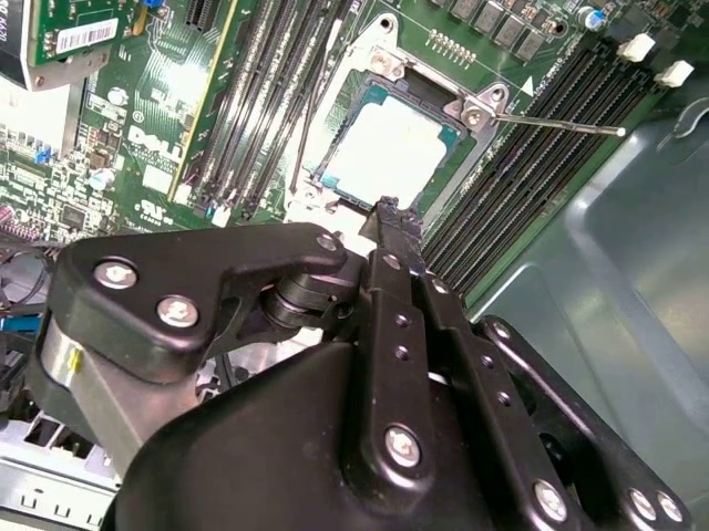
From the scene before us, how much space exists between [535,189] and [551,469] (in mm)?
168

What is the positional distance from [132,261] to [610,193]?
202 millimetres

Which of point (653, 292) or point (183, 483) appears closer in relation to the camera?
point (183, 483)

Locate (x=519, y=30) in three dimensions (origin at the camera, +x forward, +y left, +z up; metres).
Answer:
(0.170, -0.065, 0.091)

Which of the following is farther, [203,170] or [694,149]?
[203,170]

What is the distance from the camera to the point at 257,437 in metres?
0.060

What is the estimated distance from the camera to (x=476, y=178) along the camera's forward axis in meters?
0.212

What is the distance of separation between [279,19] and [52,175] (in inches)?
5.66

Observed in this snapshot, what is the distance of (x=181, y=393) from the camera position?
0.231 ft

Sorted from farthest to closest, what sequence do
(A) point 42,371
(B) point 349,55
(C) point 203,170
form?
1. (C) point 203,170
2. (B) point 349,55
3. (A) point 42,371

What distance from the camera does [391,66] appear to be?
181mm

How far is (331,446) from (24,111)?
21.8 centimetres

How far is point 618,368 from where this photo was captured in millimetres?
155

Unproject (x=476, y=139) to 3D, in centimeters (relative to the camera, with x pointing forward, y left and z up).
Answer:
(20.0, -5.7, 5.6)

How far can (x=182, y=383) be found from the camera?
72 millimetres

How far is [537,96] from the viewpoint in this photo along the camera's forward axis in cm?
18.9

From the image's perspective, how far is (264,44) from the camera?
7.12 inches

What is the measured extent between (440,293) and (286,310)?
4.3 centimetres

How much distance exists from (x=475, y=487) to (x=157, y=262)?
6.6 centimetres

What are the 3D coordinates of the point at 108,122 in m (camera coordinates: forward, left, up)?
(0.206, 0.116, 0.067)

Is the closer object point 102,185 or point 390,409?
point 390,409

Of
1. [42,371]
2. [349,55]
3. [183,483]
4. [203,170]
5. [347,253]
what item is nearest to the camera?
[183,483]

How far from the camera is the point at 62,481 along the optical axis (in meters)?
0.241
